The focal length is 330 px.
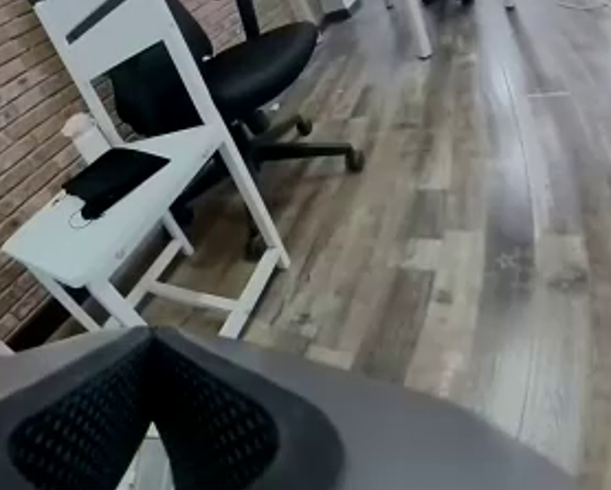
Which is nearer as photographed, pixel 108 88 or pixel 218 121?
pixel 218 121

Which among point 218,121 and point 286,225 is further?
point 286,225

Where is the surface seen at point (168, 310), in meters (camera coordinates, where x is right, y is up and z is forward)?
(-0.353, -0.190, 0.854)

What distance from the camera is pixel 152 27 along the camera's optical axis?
45.7 cm

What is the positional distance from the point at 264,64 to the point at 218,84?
123 millimetres

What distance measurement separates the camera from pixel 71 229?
445 millimetres

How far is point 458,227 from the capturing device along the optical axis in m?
0.803

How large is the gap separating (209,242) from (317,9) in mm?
2393

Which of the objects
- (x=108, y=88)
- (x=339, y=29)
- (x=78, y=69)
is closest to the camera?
(x=78, y=69)

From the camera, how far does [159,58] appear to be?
692 millimetres

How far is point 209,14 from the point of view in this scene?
4.449 feet

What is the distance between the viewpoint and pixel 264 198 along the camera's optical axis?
3.609ft

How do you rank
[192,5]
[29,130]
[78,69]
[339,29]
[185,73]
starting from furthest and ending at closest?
[339,29]
[192,5]
[29,130]
[78,69]
[185,73]

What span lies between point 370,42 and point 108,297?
6.808 feet

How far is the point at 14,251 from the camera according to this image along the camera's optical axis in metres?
0.459

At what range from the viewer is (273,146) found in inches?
40.94

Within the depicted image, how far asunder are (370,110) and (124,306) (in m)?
1.182

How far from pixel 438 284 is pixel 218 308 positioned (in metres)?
0.453

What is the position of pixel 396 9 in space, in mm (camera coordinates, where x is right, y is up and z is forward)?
(816, 1660, 2234)

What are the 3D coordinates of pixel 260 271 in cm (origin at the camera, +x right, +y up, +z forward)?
(-9.9, -6.1, 77.7)

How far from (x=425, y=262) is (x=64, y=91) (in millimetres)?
1147

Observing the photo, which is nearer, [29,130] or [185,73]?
[185,73]

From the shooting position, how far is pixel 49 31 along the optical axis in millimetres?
497
